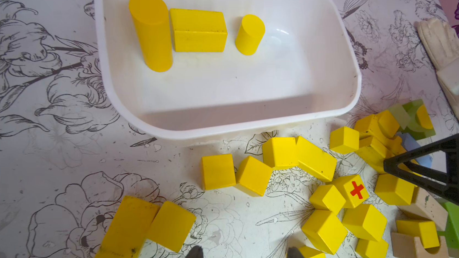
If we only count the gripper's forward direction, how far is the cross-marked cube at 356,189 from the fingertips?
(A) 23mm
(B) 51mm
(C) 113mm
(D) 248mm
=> C
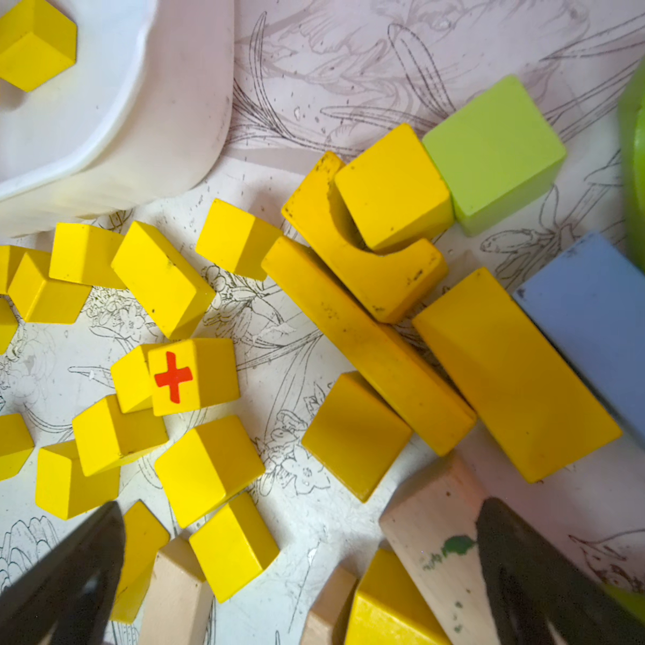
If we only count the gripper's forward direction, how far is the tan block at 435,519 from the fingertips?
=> 12mm
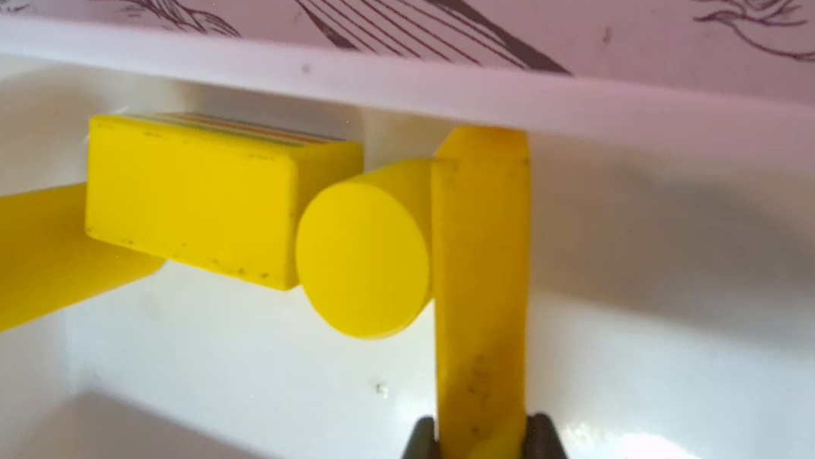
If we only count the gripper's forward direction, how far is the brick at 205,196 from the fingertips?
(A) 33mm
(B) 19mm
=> A
